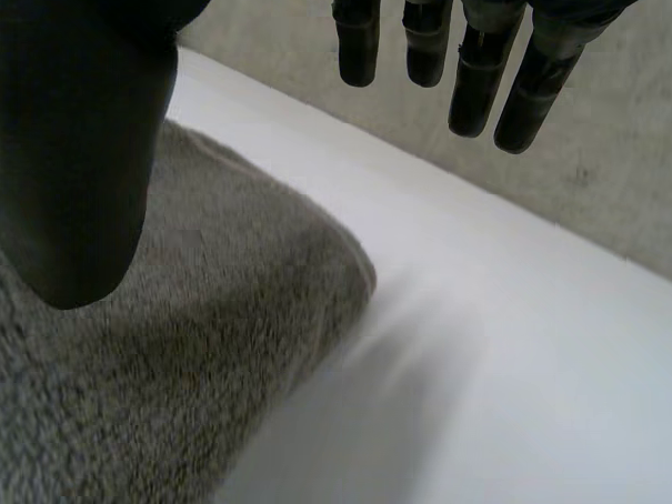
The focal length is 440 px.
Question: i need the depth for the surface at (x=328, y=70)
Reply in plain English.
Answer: Looks like 712 millimeters.

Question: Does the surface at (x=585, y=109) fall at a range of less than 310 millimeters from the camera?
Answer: no

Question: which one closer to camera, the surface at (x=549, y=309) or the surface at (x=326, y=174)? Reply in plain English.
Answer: The surface at (x=549, y=309) sits closer.

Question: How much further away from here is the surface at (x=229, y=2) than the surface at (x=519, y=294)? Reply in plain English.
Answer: The surface at (x=229, y=2) is farther by 352 millimeters.

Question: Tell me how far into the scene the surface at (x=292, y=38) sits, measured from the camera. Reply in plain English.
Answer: 731 millimeters, roughly.

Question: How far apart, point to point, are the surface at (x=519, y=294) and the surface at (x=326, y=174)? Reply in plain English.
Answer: Just about 260 millimeters.

